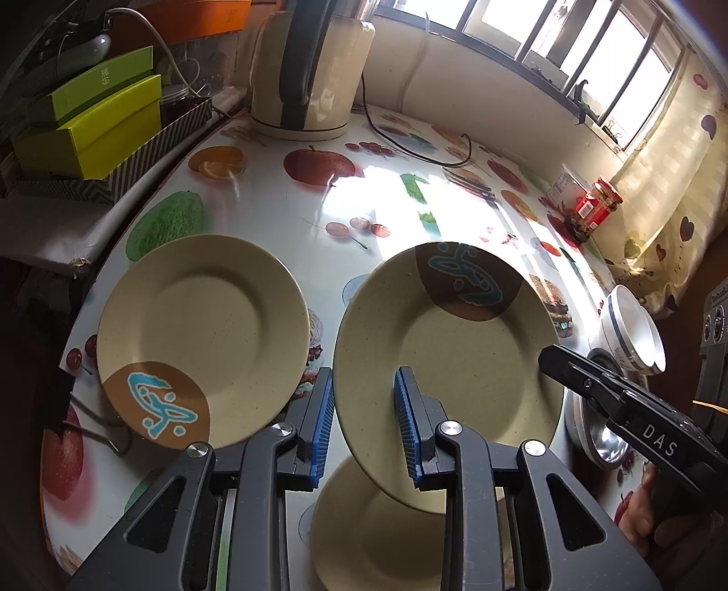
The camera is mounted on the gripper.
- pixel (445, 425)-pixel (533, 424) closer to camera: Pixel (445, 425)
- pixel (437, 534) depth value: 131mm
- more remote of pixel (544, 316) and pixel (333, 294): Pixel (333, 294)
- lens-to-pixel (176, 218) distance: 202mm
